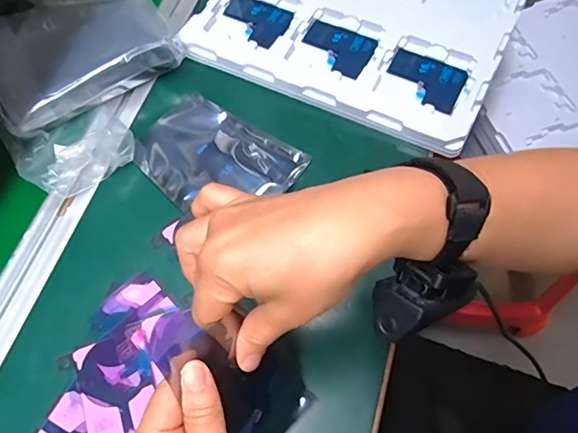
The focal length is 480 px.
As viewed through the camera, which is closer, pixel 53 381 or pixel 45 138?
pixel 53 381

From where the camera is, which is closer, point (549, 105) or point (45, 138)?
point (45, 138)

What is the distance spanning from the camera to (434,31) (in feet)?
1.707

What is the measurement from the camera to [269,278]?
0.753 feet

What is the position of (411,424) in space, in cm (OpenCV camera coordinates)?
(12.5, 21.5, 48.9)

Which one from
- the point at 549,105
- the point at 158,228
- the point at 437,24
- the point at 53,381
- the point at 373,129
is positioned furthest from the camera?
the point at 549,105

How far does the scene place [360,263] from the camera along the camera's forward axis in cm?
23.3

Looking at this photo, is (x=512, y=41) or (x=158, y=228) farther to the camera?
(x=512, y=41)

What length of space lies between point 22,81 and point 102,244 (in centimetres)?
18.0

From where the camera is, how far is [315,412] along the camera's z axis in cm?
36.1

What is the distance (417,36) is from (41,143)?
0.401m

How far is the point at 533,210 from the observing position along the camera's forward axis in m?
0.275

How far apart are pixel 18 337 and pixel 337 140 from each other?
13.29 inches

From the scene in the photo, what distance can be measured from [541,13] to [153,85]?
60.4 centimetres

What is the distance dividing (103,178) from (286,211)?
281 mm

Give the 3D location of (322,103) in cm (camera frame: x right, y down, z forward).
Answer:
(3.3, -11.4, 48.6)

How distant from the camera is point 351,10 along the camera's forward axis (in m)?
0.536

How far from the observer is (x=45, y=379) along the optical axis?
369 mm

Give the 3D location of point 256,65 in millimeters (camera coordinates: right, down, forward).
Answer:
(-34, -157, 499)

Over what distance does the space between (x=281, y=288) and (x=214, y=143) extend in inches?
10.44

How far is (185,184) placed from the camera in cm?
44.5

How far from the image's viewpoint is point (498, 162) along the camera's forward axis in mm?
283

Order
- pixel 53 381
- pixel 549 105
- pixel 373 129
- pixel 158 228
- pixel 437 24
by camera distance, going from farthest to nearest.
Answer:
pixel 549 105, pixel 437 24, pixel 373 129, pixel 158 228, pixel 53 381
